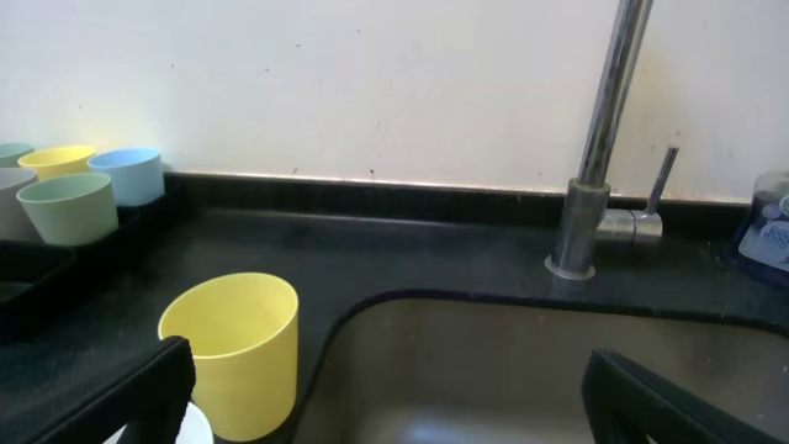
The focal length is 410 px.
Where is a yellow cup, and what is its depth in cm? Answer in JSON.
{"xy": [234, 315], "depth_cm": 26.5}
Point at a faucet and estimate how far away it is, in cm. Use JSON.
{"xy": [593, 223], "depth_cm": 36.9}
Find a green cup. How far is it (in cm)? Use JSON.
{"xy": [67, 202], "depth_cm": 36.6}
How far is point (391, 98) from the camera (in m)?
0.45
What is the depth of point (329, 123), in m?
0.47
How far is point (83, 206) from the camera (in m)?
0.38
